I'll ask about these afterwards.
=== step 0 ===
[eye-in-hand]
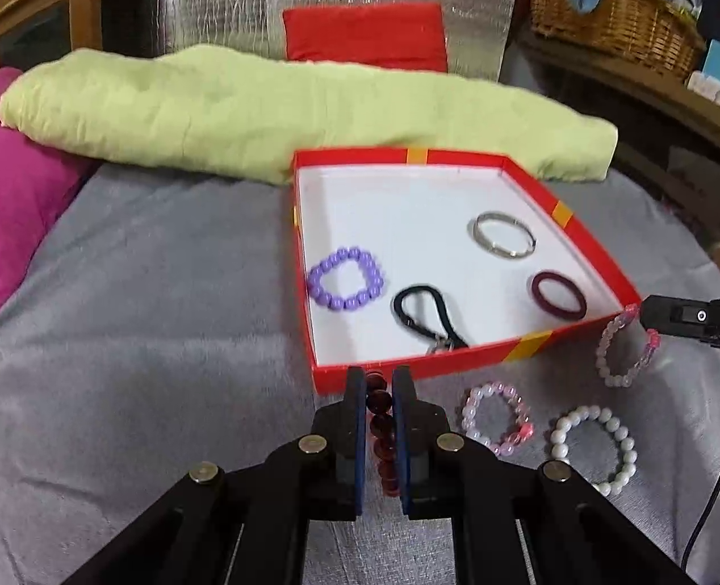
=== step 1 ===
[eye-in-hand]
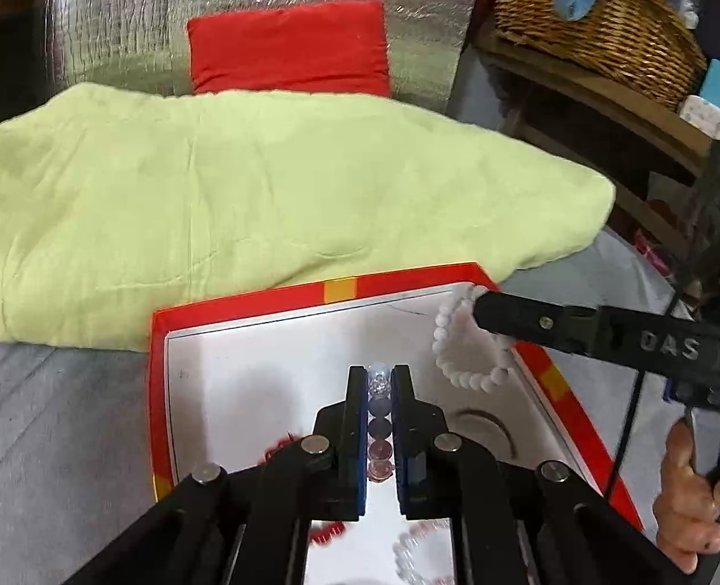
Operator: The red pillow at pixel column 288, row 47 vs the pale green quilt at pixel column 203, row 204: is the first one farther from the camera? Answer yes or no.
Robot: Yes
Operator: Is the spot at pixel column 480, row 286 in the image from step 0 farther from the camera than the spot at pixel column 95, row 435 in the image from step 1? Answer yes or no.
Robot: Yes
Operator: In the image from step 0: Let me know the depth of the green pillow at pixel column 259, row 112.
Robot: About 31.3cm
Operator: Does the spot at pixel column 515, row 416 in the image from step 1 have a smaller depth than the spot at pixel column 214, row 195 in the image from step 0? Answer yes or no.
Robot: Yes
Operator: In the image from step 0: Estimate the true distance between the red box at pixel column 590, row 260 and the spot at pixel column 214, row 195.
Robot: About 38.2cm
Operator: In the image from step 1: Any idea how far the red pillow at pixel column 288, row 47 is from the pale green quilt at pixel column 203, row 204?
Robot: About 51.5cm
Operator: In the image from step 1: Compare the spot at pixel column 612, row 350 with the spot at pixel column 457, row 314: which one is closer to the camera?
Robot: The spot at pixel column 612, row 350
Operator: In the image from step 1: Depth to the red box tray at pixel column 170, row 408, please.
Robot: About 19.5cm
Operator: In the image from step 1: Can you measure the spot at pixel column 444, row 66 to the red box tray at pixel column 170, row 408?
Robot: About 85.8cm
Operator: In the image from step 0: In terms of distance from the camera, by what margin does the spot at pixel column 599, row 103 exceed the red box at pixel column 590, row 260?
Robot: About 51.1cm
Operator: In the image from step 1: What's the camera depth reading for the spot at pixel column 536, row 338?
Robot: About 13.0cm
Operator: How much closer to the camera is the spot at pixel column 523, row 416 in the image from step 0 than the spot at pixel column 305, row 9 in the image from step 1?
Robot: 34.0cm
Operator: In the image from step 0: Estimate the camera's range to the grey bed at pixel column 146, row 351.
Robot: About 19.9cm
